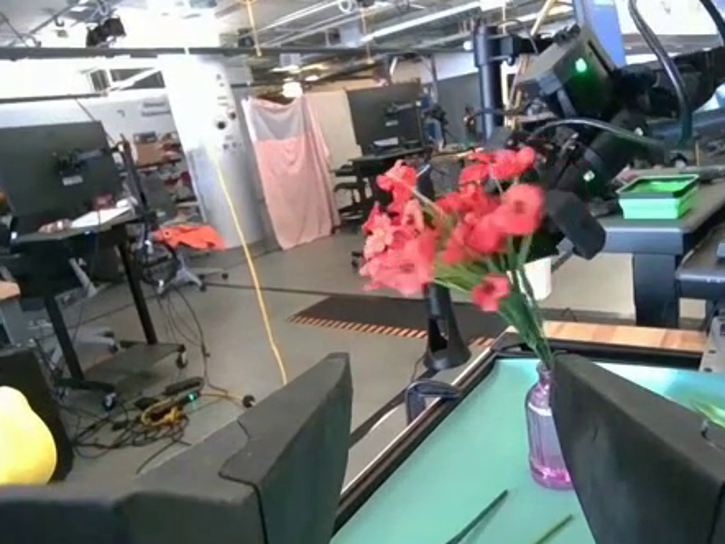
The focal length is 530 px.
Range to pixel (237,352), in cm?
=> From where the picture was taken, pixel (237,352) is about 344.0 cm away.
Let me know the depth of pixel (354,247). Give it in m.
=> From where the picture was taken, pixel (354,247) is about 5.461 m away.
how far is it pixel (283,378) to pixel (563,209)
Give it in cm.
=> Between pixel (283,378) and pixel (563,209), the distance is 266.8 cm.
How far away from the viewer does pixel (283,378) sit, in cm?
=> The range from the camera to pixel (283,378) is 293.5 cm.
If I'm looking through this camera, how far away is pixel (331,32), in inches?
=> The z-distance from the camera to pixel (331,32) is 223.1 in.
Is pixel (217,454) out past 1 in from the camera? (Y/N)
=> Y
